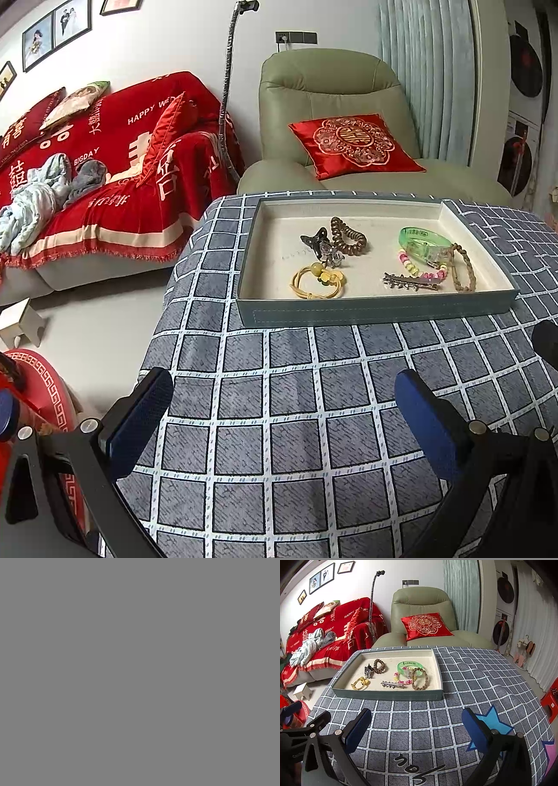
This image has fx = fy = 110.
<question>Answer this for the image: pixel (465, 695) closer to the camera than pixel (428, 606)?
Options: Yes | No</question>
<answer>Yes</answer>
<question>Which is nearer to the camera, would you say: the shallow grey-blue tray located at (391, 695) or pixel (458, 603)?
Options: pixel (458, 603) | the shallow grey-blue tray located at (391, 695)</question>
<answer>the shallow grey-blue tray located at (391, 695)</answer>
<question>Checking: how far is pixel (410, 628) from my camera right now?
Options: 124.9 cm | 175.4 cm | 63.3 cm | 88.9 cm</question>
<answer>88.9 cm</answer>
